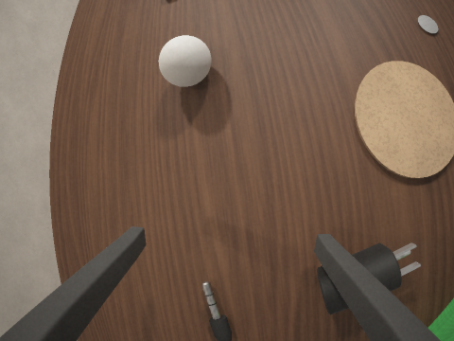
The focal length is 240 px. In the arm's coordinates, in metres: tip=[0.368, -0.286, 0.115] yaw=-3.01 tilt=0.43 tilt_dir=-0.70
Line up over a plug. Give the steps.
Plug: pixel (218, 318)
Where the gripper would land: (244, 234)
Offset right in the picture ≈ -0.013 m
Offset up in the picture ≈ -0.064 m
Picture right, in the arm's axes = (cos(yaw), sin(yaw)) = (cos(-3.01), sin(-3.01)) = (-0.991, -0.131)
Picture up, in the arm's axes = (-sin(yaw), cos(yaw)) = (0.131, -0.991)
Move = offset right × picture right + offset up × picture up = -0.013 × (-0.991, -0.131) + (-0.064) × (0.131, -0.991) = (0.004, 0.065) m
Target = tip + move = (0.368, -0.286) + (0.004, 0.065) = (0.372, -0.221) m
Distance to move = √(0.004² + 0.065²) = 0.065 m
Already lined up (within 0.02 m)? 0.065 ≥ 0.02, so no
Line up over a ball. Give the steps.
Ball: pixel (184, 61)
Where the gripper would land: (244, 234)
Offset right in the picture ≈ -0.037 m
Offset up in the picture ≈ 0.113 m
Picture right, in the arm's axes = (cos(yaw), sin(yaw)) = (cos(-3.01), sin(-3.01)) = (-0.991, -0.131)
Picture up, in the arm's axes = (-sin(yaw), cos(yaw)) = (0.131, -0.991)
Move = offset right × picture right + offset up × picture up = -0.037 × (-0.991, -0.131) + 0.113 × (0.131, -0.991) = (0.051, -0.107) m
Target = tip + move = (0.368, -0.286) + (0.051, -0.107) = (0.419, -0.393) m
Distance to move = √(0.051² + (-0.107)²) = 0.119 m
Already lined up (within 0.02 m)? 0.119 ≥ 0.02, so no
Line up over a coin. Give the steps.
Coin: pixel (427, 25)
Where the gripper would land: (244, 234)
Offset right in the picture ≈ 0.157 m
Offset up in the picture ≈ 0.169 m
Picture right, in the arm's axes = (cos(yaw), sin(yaw)) = (cos(-3.01), sin(-3.01)) = (-0.991, -0.131)
Picture up, in the arm's axes = (-sin(yaw), cos(yaw)) = (0.131, -0.991)
Move = offset right × picture right + offset up × picture up = 0.157 × (-0.991, -0.131) + 0.169 × (0.131, -0.991) = (-0.133, -0.188) m
Target = tip + move = (0.368, -0.286) + (-0.133, -0.188) = (0.235, -0.474) m
Distance to move = √((-0.133)² + (-0.188)²) = 0.230 m
Already lined up (within 0.02 m)? 0.230 ≥ 0.02, so no
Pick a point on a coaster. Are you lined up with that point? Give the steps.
Coaster: pixel (407, 119)
Where the gripper would land: (244, 234)
Offset right in the picture ≈ 0.112 m
Offset up in the picture ≈ 0.079 m
Picture right, in the arm's axes = (cos(yaw), sin(yaw)) = (cos(-3.01), sin(-3.01)) = (-0.991, -0.131)
Picture up, in the arm's axes = (-sin(yaw), cos(yaw)) = (0.131, -0.991)
Move = offset right × picture right + offset up × picture up = 0.112 × (-0.991, -0.131) + 0.079 × (0.131, -0.991) = (-0.101, -0.093) m
Target = tip + move = (0.368, -0.286) + (-0.101, -0.093) = (0.267, -0.379) m
Distance to move = √((-0.101)² + (-0.093)²) = 0.137 m
Lined up (within 0.02 m)? 0.137 ≥ 0.02, so no
